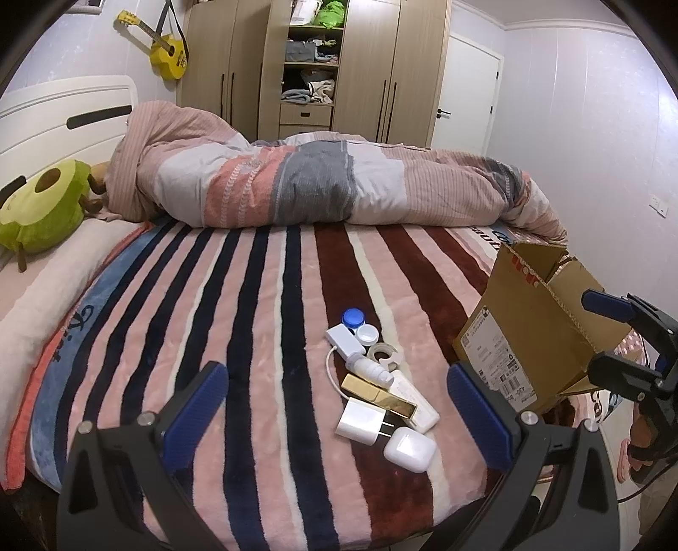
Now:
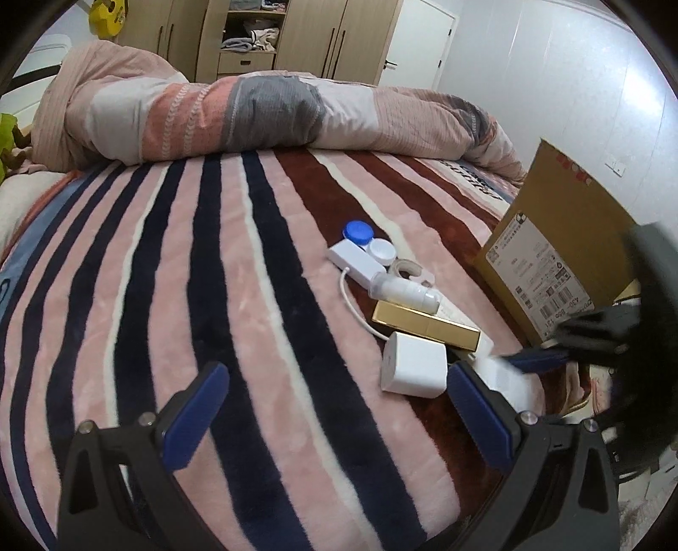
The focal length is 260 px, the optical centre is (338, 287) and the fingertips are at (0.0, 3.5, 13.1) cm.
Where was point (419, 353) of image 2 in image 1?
[361, 415]
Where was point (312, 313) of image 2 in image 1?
[303, 375]
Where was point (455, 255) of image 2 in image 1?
[438, 336]
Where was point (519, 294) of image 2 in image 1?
[481, 376]
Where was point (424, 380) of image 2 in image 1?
[361, 432]
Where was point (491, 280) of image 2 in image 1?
[463, 361]
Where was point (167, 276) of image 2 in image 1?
[216, 334]
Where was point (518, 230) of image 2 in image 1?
[483, 322]
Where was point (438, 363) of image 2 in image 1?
[374, 423]
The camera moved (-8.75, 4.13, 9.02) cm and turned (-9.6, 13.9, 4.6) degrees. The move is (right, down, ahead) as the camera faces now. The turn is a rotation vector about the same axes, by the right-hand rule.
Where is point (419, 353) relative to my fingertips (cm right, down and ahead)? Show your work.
Match in image 1: (361, 415)
Lens distortion: small
Corrected for the turn = (361, 415) rotated by (9.6, -13.9, -4.6) degrees = (306, 365)
Shift in x = 306 - 419 = -113 px
Pixels from centre = 306 - 338 = -32 px
Depth = (focal length * move right - pixels from centre * move ahead) / shift = (260 * (-8.75) - (-32) * 9.02) / (-113) = (-2275 - (-288.64)) / (-113) = -1986.36 / (-113) = 17.6 cm
Right of the camera ≈ 5.8 cm
Down from the camera ≈ 4.7 cm
Offset = (right, down, depth) - fingertips = (5.8, 4.7, 17.6) - (0.0, 3.5, 13.1) = (5.8, 1.2, 4.5) cm
Is that point where the fingertips would close? no
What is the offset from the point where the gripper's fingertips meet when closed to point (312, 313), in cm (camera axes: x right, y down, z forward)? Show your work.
Match in image 1: (303, 375)
Lens distortion: small
Corrected for the turn = (303, 375) rotated by (9.6, -13.9, -4.6) degrees = (244, 337)
Shift in x = 244 - 312 = -68 px
Pixels from centre = 244 - 338 = -94 px
Depth = (focal length * move right - pixels from centre * move ahead) / shift = (260 * (-8.75) - (-94) * 9.02) / (-68) = (-2275 - (-847.88)) / (-68) = -1427.12 / (-68) = 21.0 cm
Right of the camera = (x - centre x) * depth / focal length = (312 - 338) * 21.0 / 260 = -2.1 cm
Down from the camera = (y - centre y) * depth / focal length = (313 - 287) * 21.0 / 260 = 2.1 cm
Offset = (right, down, depth) - fingertips = (-2.1, 2.1, 21.0) - (0.0, 3.5, 13.1) = (-2.1, -1.4, 7.9) cm
Is that point where the fingertips would close? no
